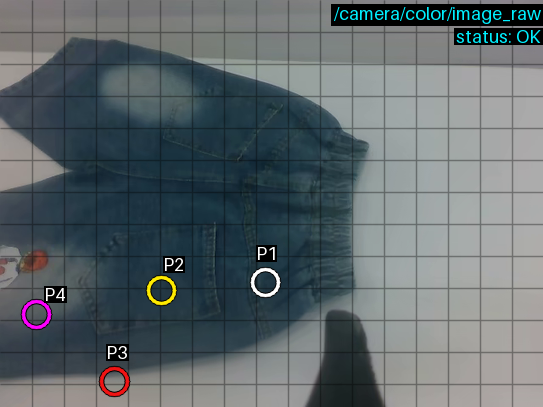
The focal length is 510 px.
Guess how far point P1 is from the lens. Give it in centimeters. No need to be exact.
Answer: ~49 cm.
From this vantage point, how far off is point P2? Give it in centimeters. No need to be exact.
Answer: ~50 cm.
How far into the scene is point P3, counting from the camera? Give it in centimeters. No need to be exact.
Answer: ~46 cm.
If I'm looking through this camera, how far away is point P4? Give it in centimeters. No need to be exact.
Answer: ~49 cm.
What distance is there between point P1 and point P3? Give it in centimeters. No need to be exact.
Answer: ~16 cm.
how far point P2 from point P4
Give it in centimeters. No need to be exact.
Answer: ~12 cm.
